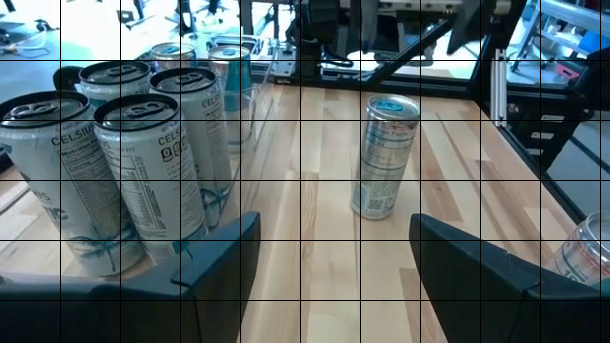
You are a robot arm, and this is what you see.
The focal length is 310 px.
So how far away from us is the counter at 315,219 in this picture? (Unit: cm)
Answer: 36.1 cm.
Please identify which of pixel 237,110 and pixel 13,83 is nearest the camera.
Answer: Pixel 237,110.
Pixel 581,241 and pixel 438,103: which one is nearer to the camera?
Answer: Pixel 581,241.
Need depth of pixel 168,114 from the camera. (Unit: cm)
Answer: 21.6 cm.
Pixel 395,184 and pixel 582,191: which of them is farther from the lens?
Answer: Pixel 582,191.
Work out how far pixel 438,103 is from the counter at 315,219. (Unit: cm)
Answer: 43.2 cm.
